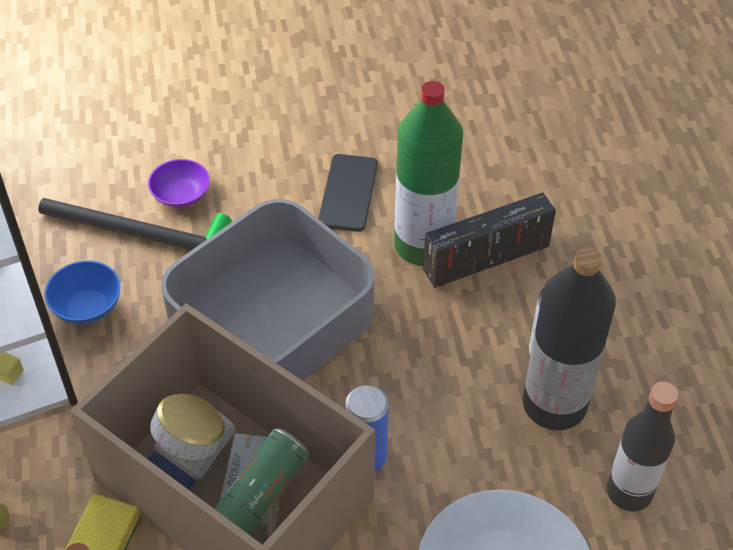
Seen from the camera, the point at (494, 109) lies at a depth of 6.6ft.
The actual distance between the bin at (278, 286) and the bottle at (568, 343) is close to 1.6ft.
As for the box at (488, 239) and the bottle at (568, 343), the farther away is the box.
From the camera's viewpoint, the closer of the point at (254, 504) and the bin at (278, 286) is the point at (254, 504).
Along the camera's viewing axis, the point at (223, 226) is 6.0ft out.
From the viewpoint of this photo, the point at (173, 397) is 4.9ft away.
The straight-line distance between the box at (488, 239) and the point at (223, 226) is 1.3ft.
